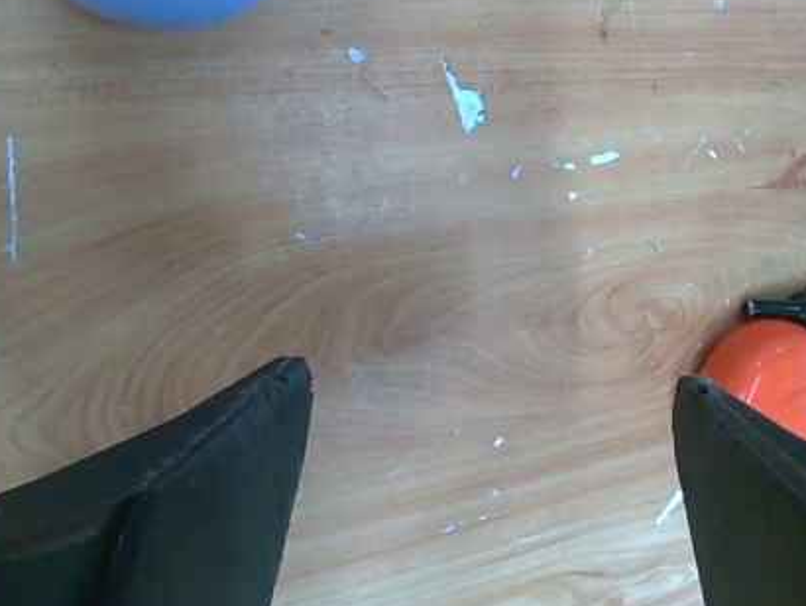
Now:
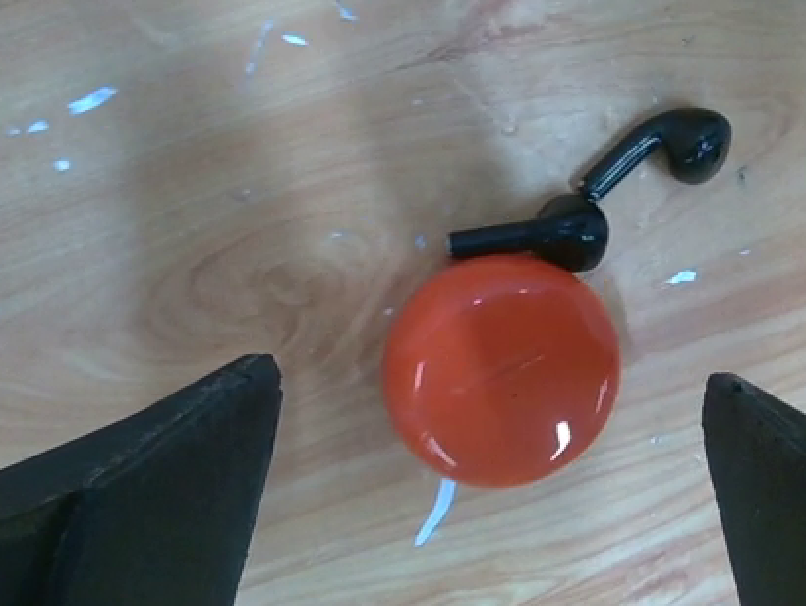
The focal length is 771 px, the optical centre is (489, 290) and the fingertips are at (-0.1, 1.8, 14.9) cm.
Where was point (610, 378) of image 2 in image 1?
out of view
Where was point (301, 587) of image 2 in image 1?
[582, 548]
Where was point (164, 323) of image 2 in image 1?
[583, 323]
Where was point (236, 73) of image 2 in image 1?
[679, 165]
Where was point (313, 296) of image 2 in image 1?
[666, 324]
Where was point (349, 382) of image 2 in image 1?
[663, 391]
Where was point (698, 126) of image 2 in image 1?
out of view
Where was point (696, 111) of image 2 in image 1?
out of view
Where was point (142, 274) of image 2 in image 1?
[585, 284]
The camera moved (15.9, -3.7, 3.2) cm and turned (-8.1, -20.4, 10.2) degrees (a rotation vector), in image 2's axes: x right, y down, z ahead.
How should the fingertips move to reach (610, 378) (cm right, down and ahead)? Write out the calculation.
In image 1: out of view, so can't triangulate
Estimated depth ~ 15.5 cm
Right of the camera = (x - centre x) * depth / focal length = (610 - 489) * 15.5 / 771 = 2.4 cm
Down from the camera = (y - centre y) * depth / focal length = (378 - 290) * 15.5 / 771 = 1.8 cm
From the fingertips = (right, down, depth) - fingertips = (2.4, 1.8, 15.5) - (-0.1, 1.8, 14.9) = (2.5, 0.0, 0.6) cm
Between the fingers? maybe
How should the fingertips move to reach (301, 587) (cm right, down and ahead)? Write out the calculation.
In image 1: (582, 548)
Lens distortion: small
With the camera's turn undone = (582, 548) rotated by (8.1, 20.4, -10.2) degrees = (917, 407)
Parallax in x = 917 - 301 = 616 px
Pixels from centre = 917 - 489 = 428 px
Depth = (focal length * move right - pixels from centre * move ahead) / parallax = (771 * 15.9 - 428 * 3.2) / 616 = (12258.9 - 1369.6) / 616 = 10889.3 / 616 = 17.7 cm
Right of the camera = (x - centre x) * depth / focal length = (301 - 489) * 17.7 / 771 = -4.3 cm
Down from the camera = (y - centre y) * depth / focal length = (587 - 290) * 17.7 / 771 = 6.8 cm
From the fingertips = (right, down, depth) - fingertips = (-4.3, 6.8, 17.7) - (-0.1, 1.8, 14.9) = (-4.2, 5.0, 2.8) cm
Between the fingers? no
